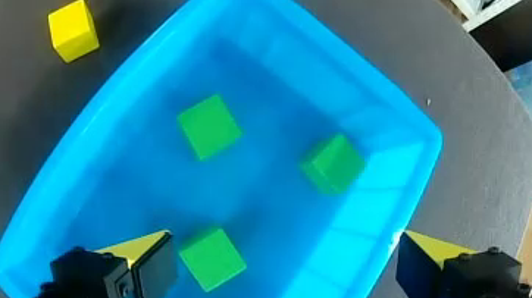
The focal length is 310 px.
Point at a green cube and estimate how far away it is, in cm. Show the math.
Location: (207, 124)
Endpoints: (197, 103), (221, 148)
Size in pixels = sqrt((221 - 197)^2 + (148 - 103)^2) = 51 px
Physical size ≈ 3.0 cm
Depth = focal length * physical size / size in pixels = 310 * 3.0 / 51 = 18.2 cm
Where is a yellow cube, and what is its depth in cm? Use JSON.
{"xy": [74, 35], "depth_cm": 16.2}
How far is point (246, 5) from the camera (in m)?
0.17
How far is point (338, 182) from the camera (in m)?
0.19
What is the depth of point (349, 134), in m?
0.23
